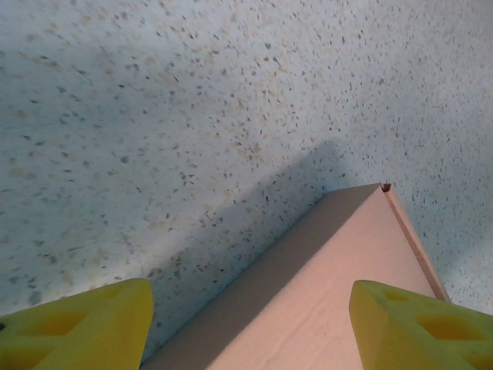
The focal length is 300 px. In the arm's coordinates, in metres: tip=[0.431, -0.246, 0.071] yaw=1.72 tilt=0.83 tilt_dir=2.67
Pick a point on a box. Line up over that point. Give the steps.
Box: pixel (281, 316)
Going straight down, the gripper lands at: (186, 274)
Offset right in the image ≈ 0.024 m
Offset up in the image ≈ -0.013 m
Image right, in the arm's axes = (cos(yaw), sin(yaw)) = (cos(1.72), sin(1.72)) = (-0.149, 0.989)
Image up, in the arm's axes = (-sin(yaw), cos(yaw)) = (-0.989, -0.149)
Move = offset right * image right + offset up * image up = 0.024 * (-0.149, 0.989) + (-0.013) * (-0.989, -0.149) = (0.009, 0.026) m
New position = tip + move = (0.431, -0.246) + (0.009, 0.026) = (0.440, -0.220) m
Length of the move = sqrt(0.009^2 + 0.026^2) = 0.028 m
Lined up before moving (within 0.02 m)? 0.028 >= 0.02, so no
